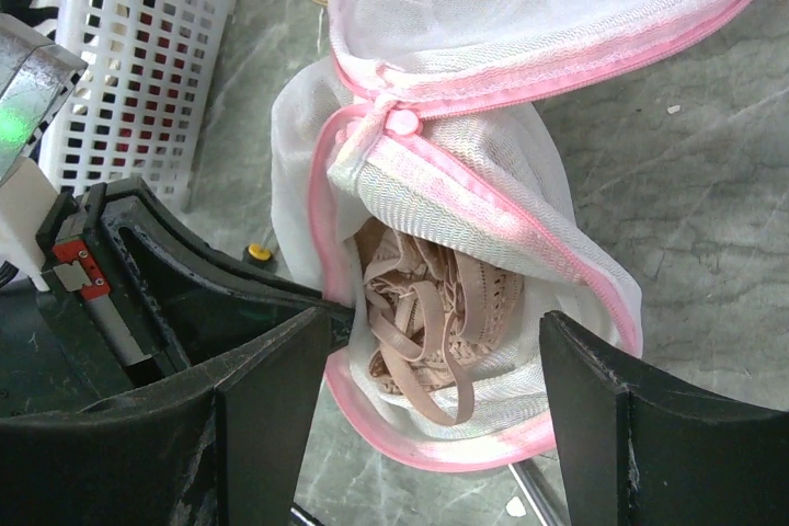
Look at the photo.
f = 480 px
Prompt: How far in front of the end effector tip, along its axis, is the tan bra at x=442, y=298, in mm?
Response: 23

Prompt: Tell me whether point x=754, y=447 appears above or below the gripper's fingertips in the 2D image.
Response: below

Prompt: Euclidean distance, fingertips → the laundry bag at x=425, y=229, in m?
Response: 0.029

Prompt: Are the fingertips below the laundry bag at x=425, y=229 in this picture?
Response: yes

